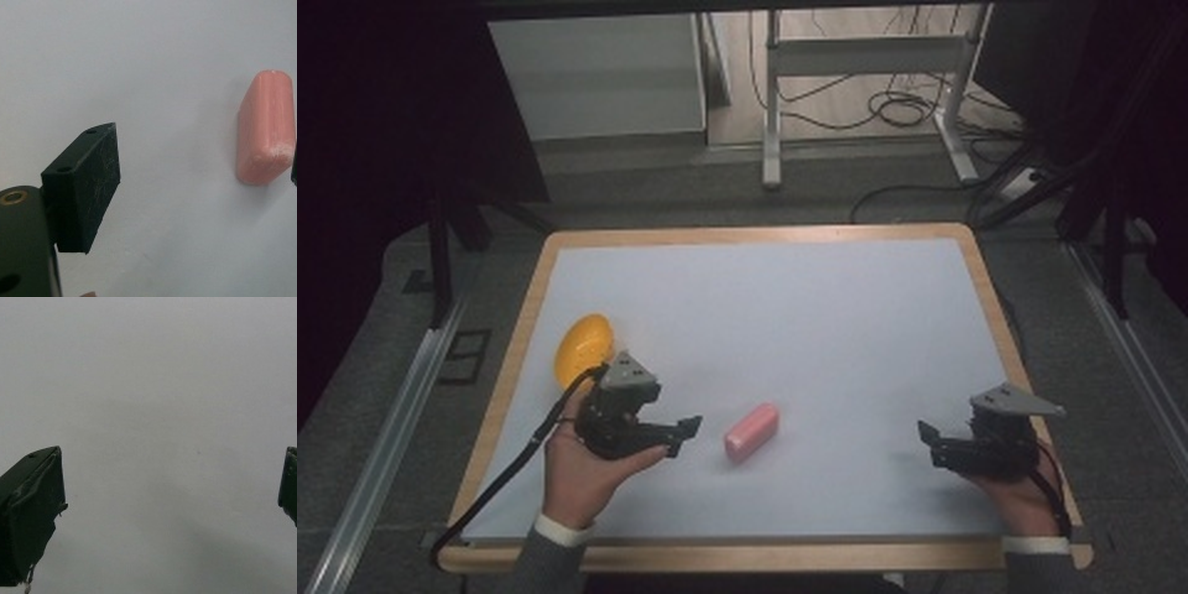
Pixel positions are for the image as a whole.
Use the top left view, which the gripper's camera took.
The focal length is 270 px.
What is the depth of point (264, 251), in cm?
19.4
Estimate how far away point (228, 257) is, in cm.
18.9
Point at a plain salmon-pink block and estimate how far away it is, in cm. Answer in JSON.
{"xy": [265, 126], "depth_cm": 17.9}
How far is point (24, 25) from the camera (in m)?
0.267
